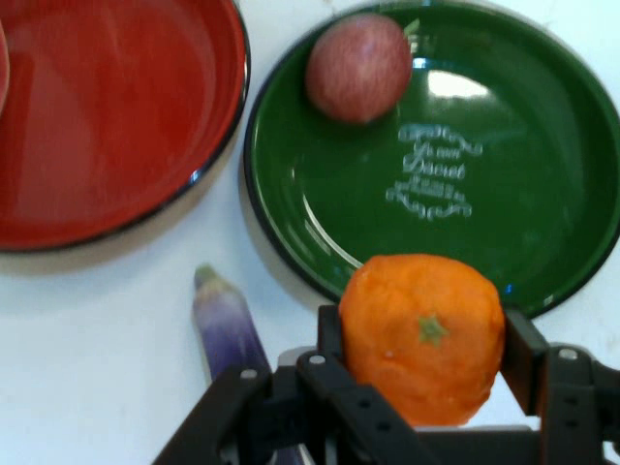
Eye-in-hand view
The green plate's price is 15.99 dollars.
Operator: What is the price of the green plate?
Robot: 15.99 dollars
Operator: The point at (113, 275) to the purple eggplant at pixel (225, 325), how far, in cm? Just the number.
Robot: 8.2
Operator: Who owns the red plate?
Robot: Can't tell from the photo.
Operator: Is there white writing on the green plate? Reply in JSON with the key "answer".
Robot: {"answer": "yes"}
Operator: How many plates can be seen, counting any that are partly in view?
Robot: There are two plates in view.
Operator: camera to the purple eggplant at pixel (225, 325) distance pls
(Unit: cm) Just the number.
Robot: 31.7
